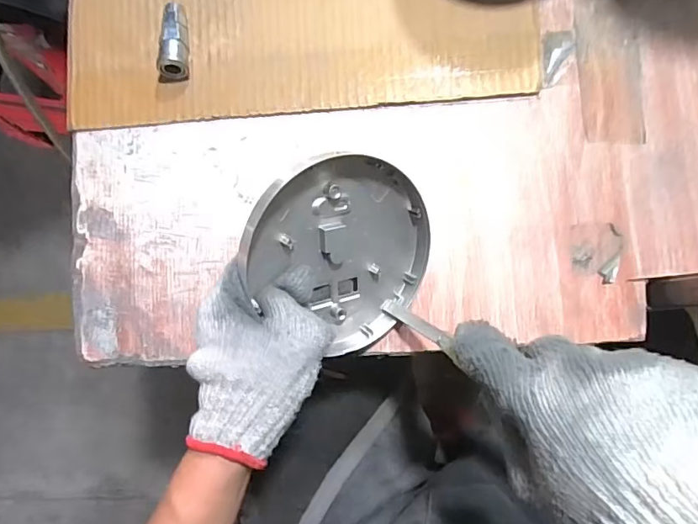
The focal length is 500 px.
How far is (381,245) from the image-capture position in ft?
1.181

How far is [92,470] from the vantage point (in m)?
1.003

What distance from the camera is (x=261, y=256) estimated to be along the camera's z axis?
1.021 feet

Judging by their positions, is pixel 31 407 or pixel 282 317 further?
pixel 31 407

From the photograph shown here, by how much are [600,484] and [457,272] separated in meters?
0.188

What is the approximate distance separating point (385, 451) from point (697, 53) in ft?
1.354

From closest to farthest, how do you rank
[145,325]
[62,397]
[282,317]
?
[282,317] < [145,325] < [62,397]

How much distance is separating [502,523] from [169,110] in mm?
421

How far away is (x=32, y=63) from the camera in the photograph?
68.9 cm

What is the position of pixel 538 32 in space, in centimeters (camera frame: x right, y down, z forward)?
(14.7, -17.9, 39.3)

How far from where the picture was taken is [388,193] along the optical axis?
347 mm

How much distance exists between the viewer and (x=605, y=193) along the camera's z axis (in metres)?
0.381

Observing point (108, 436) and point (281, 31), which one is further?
point (108, 436)

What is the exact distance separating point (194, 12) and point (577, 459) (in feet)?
1.342

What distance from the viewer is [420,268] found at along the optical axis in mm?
368

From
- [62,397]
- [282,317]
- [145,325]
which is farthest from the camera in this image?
[62,397]

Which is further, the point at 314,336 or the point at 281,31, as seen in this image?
the point at 281,31

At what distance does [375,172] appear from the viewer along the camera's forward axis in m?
0.337

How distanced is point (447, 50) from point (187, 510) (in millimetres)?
369

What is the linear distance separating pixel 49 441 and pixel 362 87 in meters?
1.003

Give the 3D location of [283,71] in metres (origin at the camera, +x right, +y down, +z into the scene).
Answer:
(-0.052, -0.151, 0.394)

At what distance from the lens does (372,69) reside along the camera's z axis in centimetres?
39.1

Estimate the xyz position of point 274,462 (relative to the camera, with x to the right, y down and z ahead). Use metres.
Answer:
(-0.069, 0.185, 0.456)
